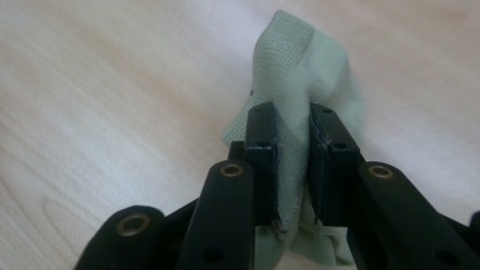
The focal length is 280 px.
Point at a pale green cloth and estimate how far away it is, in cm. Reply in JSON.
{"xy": [301, 66], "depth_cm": 10.9}
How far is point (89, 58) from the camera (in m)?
0.155
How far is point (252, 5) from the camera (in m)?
0.164
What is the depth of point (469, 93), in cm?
15.6
